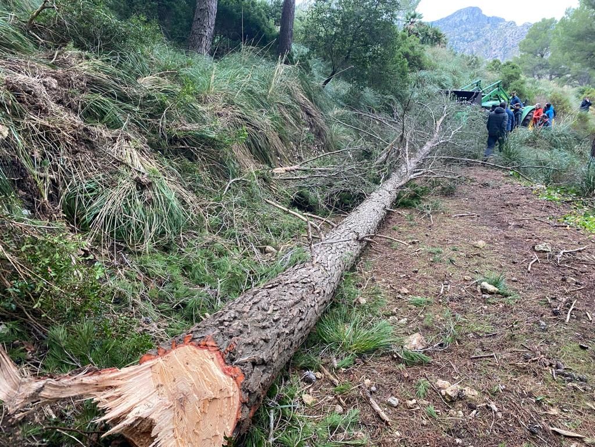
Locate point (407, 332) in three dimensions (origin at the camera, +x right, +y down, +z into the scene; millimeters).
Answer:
(824, 816, 2604)

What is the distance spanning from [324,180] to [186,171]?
210 centimetres

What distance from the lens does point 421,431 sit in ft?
6.05

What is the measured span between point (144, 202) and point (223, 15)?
6.67 metres

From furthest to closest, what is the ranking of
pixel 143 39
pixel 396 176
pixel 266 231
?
pixel 396 176, pixel 143 39, pixel 266 231

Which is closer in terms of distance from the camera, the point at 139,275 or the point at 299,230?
the point at 139,275

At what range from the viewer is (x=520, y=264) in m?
3.56

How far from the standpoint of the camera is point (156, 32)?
572 centimetres

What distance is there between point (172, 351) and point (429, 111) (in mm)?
8082

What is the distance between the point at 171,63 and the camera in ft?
15.3

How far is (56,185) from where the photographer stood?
2680 millimetres

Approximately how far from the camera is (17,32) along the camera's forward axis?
11.1ft

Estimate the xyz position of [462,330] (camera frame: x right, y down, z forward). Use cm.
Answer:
(123, 80, 260)

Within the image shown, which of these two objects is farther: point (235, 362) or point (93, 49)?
point (93, 49)

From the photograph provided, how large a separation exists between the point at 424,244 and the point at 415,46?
14.2m

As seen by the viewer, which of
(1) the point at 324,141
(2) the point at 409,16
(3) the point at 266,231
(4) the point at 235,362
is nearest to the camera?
(4) the point at 235,362

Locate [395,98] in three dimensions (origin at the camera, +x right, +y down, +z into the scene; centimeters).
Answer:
(270, -344, 955)

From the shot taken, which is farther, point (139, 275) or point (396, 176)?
point (396, 176)

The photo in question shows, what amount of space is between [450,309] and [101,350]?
2514 mm

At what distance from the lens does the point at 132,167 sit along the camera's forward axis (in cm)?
312

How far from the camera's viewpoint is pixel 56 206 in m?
2.59

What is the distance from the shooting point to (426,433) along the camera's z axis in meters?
1.83

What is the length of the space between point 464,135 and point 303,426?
8514 mm
